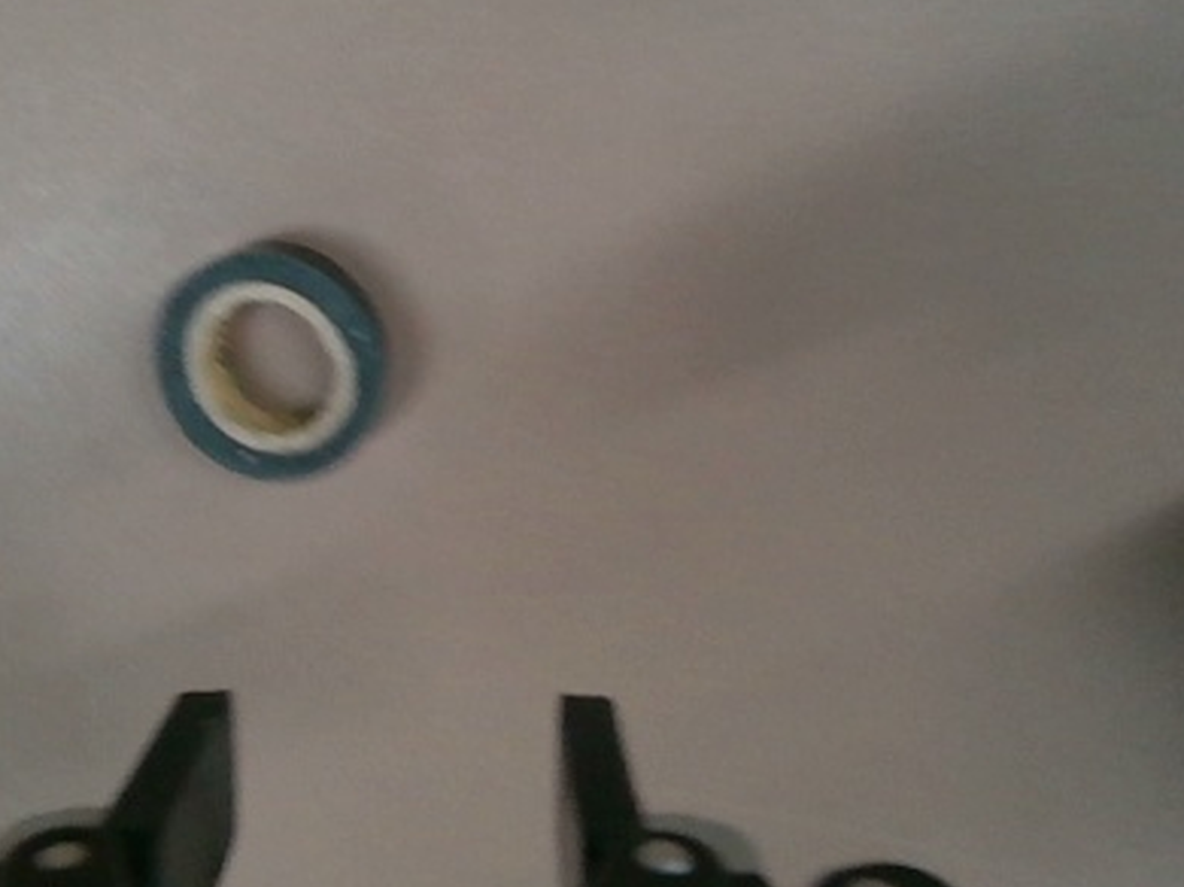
Camera-to-dark tape roll near (262, 441) range, in centimetres? -> The dark tape roll near (262, 441) sits 27.1 cm from the camera.
gripper aperture needed for the dark tape roll near (262, 441), in centimetres? -> The physical width of the dark tape roll near (262, 441) comes out to 5.2 cm.
